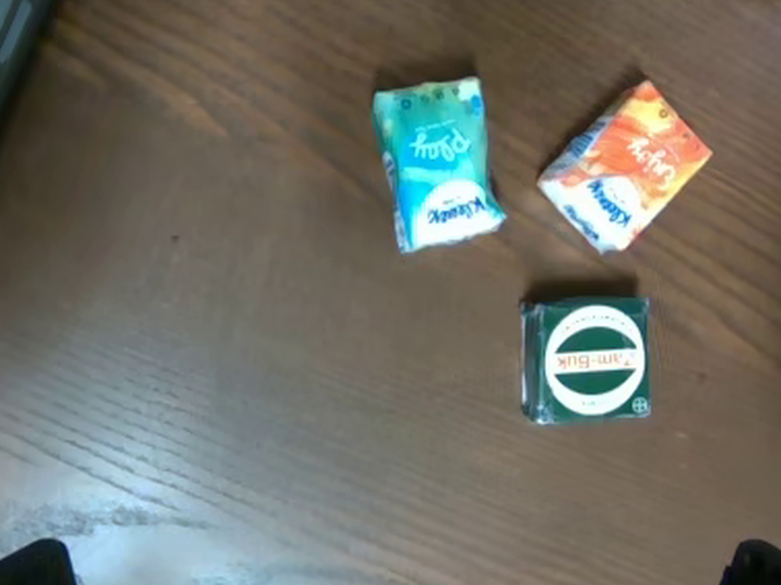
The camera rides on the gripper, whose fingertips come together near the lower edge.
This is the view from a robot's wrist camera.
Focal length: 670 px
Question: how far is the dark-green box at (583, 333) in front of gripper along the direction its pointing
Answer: approx. 0.238 m

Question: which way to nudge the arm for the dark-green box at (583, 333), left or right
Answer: right

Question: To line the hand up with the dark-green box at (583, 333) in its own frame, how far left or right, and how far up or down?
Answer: right: 0.096 m, down: 0.073 m

